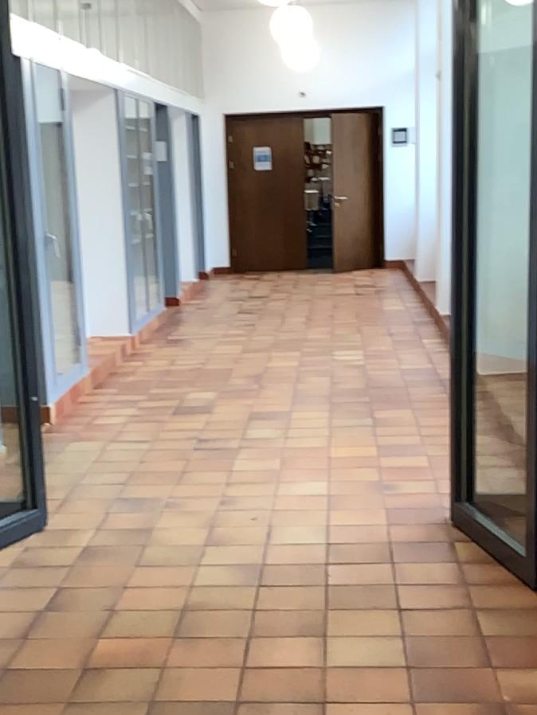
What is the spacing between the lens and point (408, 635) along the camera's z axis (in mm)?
4006

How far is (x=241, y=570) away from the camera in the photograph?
4674mm

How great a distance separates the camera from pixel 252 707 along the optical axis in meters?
3.52

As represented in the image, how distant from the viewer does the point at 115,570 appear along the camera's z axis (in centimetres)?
473
